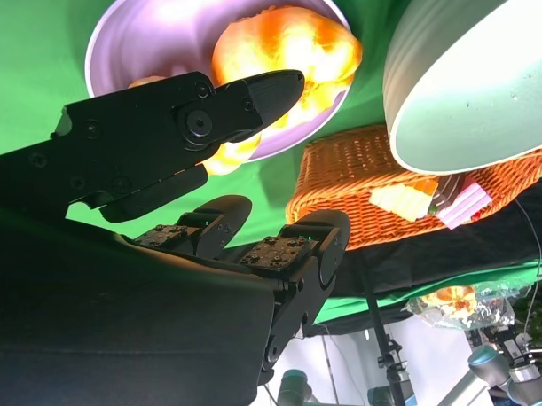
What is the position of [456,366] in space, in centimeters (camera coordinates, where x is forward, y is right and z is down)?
(170.0, 94.3, 83.3)

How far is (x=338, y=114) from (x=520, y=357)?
3.531 feet

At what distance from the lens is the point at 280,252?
0.341ft

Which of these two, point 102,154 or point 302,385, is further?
point 302,385

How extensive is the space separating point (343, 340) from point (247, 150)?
5.546 feet

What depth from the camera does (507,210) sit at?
946 mm

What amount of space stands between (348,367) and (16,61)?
1.901 metres

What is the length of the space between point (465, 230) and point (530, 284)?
0.954 feet

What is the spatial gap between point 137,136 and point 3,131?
0.278 m

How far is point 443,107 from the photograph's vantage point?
30.9 centimetres

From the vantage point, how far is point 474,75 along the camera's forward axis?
30.1cm

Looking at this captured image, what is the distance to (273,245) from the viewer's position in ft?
0.357

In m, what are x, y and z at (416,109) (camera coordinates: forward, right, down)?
(0.300, 0.129, -0.083)

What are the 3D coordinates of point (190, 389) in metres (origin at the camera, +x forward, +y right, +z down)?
(0.060, -0.014, 0.033)

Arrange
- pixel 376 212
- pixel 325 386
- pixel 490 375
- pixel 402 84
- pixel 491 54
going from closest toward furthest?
1. pixel 402 84
2. pixel 491 54
3. pixel 376 212
4. pixel 490 375
5. pixel 325 386

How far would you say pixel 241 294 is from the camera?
69 millimetres

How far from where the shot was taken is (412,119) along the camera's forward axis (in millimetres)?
296

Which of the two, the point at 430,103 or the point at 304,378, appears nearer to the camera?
the point at 430,103

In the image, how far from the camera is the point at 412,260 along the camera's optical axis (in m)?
0.930

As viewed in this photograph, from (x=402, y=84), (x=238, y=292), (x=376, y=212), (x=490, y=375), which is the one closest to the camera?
(x=238, y=292)

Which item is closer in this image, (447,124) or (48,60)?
(48,60)

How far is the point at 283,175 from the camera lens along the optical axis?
0.433 metres

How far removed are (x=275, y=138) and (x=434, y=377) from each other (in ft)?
6.021
